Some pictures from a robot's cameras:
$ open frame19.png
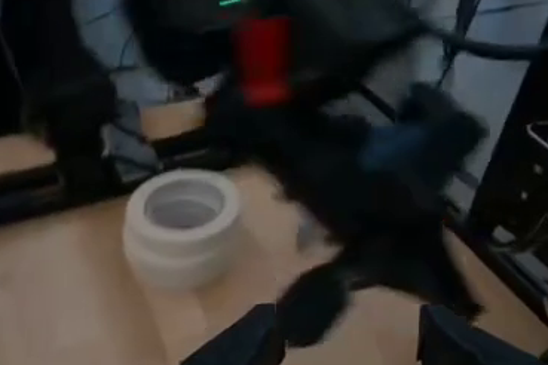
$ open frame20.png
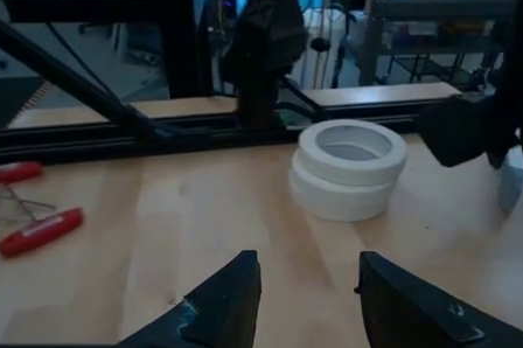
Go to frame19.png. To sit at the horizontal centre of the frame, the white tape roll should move right.
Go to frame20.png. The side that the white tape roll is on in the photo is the right.
